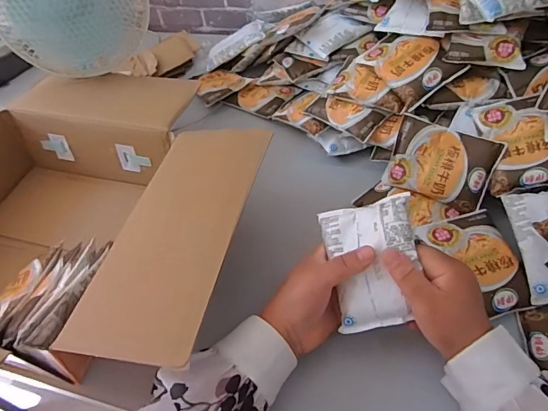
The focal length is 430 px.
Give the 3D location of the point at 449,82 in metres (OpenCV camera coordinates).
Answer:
(0.237, -0.166, 0.575)

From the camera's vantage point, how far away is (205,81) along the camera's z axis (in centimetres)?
81.6

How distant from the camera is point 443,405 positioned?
15.85 inches

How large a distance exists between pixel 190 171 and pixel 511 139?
0.398 metres

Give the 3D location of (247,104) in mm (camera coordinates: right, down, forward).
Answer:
(-46, -183, 785)

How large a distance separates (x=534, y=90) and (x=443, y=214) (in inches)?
7.77

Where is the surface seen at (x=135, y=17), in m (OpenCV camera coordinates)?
(-0.217, -0.296, 0.686)

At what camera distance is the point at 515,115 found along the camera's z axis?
0.534 m

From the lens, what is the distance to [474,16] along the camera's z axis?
0.538 m

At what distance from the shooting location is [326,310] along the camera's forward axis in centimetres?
42.6

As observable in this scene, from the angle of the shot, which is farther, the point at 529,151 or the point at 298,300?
the point at 529,151

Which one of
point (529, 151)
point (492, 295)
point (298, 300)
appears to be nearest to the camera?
point (298, 300)

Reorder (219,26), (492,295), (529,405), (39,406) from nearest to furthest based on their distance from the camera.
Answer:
1. (529,405)
2. (492,295)
3. (219,26)
4. (39,406)

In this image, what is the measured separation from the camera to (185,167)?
530 mm

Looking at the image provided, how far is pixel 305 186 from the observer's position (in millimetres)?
713

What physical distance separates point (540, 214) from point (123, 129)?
1.791 ft

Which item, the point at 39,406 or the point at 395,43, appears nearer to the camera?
the point at 395,43

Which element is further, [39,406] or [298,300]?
[39,406]

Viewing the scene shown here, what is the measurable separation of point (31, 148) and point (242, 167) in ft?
1.214

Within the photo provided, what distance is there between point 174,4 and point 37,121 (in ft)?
1.683

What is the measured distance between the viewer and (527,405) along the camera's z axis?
334mm

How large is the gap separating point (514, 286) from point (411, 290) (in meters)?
0.166

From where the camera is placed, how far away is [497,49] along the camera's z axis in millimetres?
541
